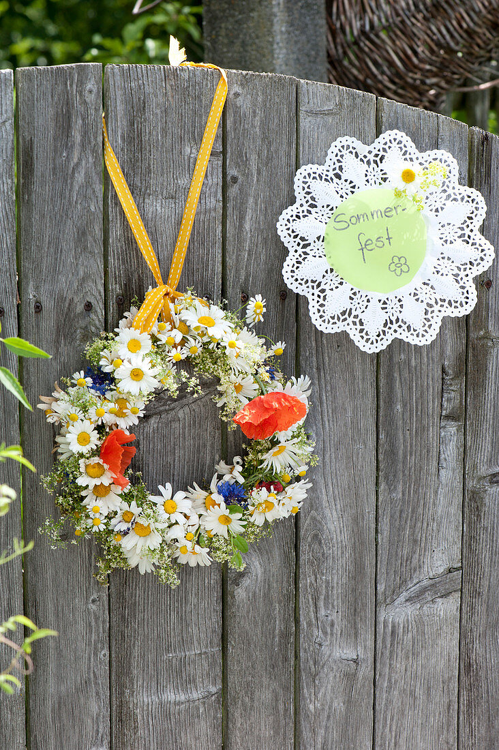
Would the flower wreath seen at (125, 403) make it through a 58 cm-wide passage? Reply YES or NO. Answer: YES.
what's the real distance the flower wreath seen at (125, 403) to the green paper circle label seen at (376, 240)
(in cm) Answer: 31.0 cm.
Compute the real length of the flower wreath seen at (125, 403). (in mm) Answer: 514 mm.
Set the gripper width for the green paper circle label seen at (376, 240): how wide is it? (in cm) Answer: 10.9 cm.
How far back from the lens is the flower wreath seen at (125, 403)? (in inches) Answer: 31.5 in.
